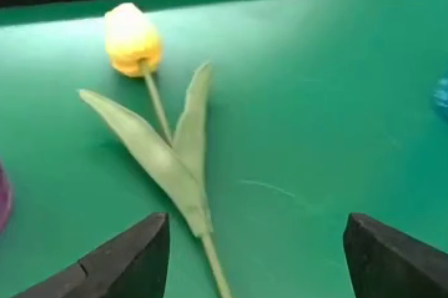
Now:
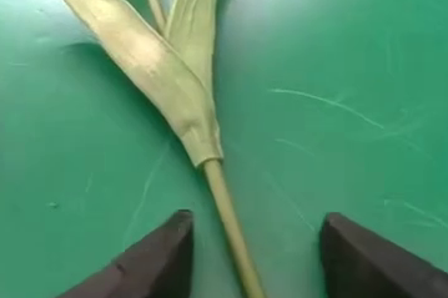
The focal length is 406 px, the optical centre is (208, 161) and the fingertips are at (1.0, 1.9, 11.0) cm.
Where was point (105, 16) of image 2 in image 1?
[130, 129]
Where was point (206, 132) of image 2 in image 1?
[201, 214]
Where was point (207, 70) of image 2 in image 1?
[200, 171]
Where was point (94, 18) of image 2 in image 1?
[122, 129]
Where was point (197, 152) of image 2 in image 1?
[196, 228]
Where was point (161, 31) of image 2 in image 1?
[168, 142]
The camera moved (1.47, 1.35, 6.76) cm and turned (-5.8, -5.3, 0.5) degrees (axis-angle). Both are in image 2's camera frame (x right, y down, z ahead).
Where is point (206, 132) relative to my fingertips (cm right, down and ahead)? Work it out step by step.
Same point in image 1: (201, 214)
Lens distortion: small
With the camera's turn undone = (201, 214) rotated by (5.8, 5.3, -0.5) degrees = (239, 173)
Parallax in y = 173 - 132 = 41 px
Pixels from centre = 173 - 161 = 12 px
Depth = (focal length * move down - pixels from centre * move ahead) / parallax = (406 * 1.35 - 12 * 6.76) / 41 = (548.1 - 81.12) / 41 = 466.98 / 41 = 11.4 cm
Right of the camera = (x - centre x) * depth / focal length = (206 - 208) * 11.4 / 406 = -0.1 cm
Down from the camera = (y - centre y) * depth / focal length = (132 - 161) * 11.4 / 406 = -0.8 cm
From the fingertips = (right, down, depth) - fingertips = (-0.1, -0.8, 11.4) - (1.0, 1.9, 11.0) = (-1.1, -2.7, 0.4) cm
Would the fingertips close on that exact spot? no
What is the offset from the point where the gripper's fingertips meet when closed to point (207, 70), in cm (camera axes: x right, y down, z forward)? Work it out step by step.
Same point in image 1: (200, 171)
Lens distortion: small
With the camera's turn undone = (200, 171) rotated by (5.8, 5.3, -0.5) degrees = (238, 130)
Parallax in y = 130 - 70 = 60 px
Pixels from centre = 130 - 161 = -31 px
Depth = (focal length * move down - pixels from centre * move ahead) / parallax = (406 * 1.35 - (-31) * 6.76) / 60 = (548.1 - (-209.56)) / 60 = 757.66 / 60 = 12.6 cm
Right of the camera = (x - centre x) * depth / focal length = (207 - 208) * 12.6 / 406 = 0.0 cm
Down from the camera = (y - centre y) * depth / focal length = (70 - 161) * 12.6 / 406 = -2.8 cm
From the fingertips = (right, down, depth) - fingertips = (0.0, -2.8, 12.6) - (1.0, 1.9, 11.0) = (-1.0, -4.7, 1.6) cm
Would the fingertips close on that exact spot? no
